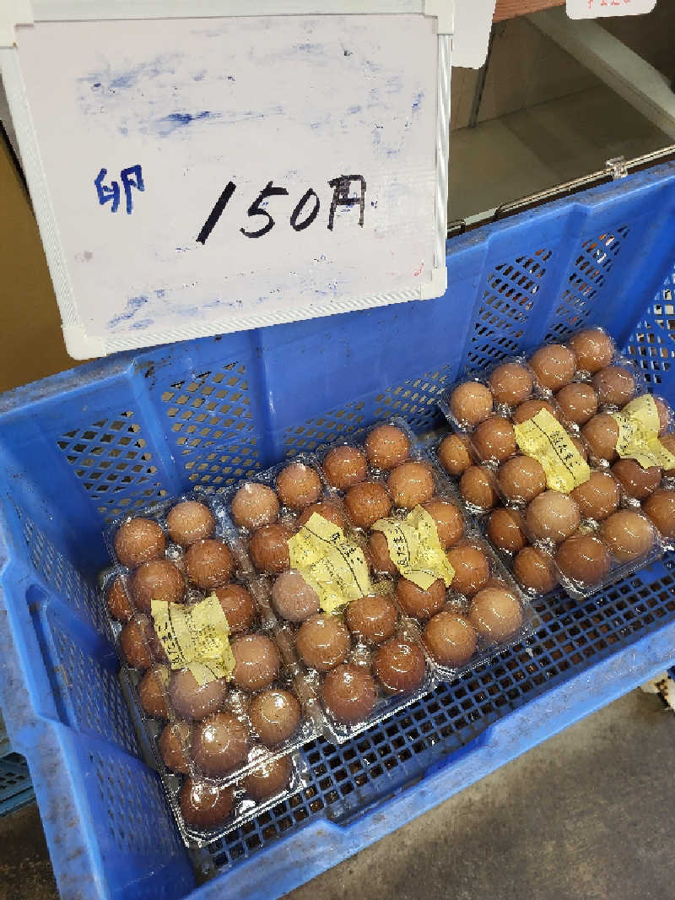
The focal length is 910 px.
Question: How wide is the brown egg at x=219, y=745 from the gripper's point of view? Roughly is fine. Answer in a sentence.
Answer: It measures about 44 mm.

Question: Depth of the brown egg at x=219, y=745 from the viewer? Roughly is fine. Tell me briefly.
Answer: Close to 688 mm.

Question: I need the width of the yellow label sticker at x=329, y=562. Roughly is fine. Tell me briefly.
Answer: Around 52 mm, I'd say.

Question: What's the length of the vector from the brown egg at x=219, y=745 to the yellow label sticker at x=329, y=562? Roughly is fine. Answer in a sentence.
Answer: The distance is about 166 mm.

